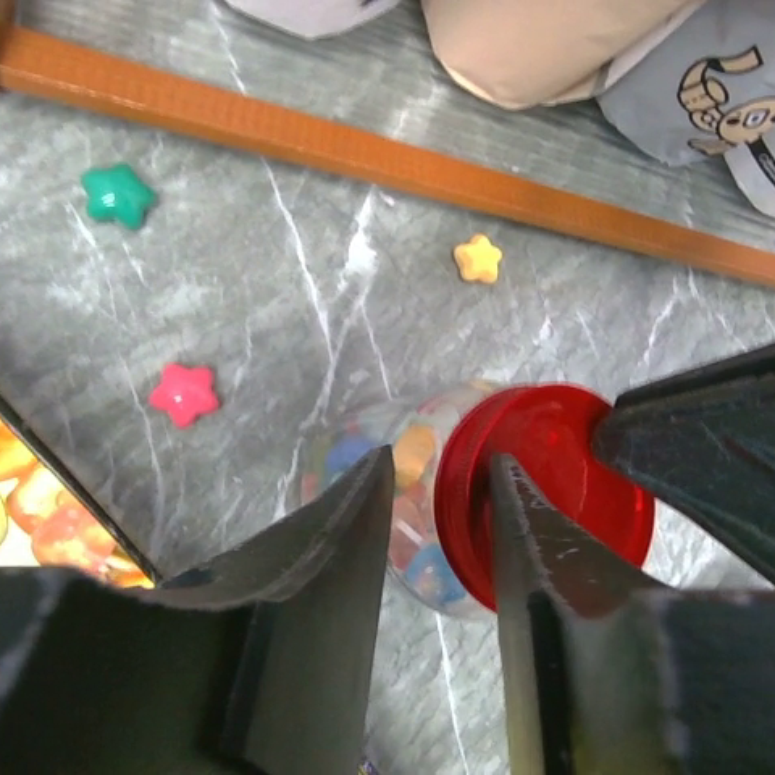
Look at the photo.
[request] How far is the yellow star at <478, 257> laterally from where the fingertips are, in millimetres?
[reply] 11 millimetres to the right
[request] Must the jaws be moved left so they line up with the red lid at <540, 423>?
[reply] Nope
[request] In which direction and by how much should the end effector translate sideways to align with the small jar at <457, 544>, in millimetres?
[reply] 5 millimetres to the right
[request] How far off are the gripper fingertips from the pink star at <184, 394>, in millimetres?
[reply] 127 millimetres
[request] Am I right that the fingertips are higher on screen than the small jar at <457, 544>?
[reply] Yep
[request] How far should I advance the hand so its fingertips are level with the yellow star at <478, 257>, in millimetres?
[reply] 157 millimetres
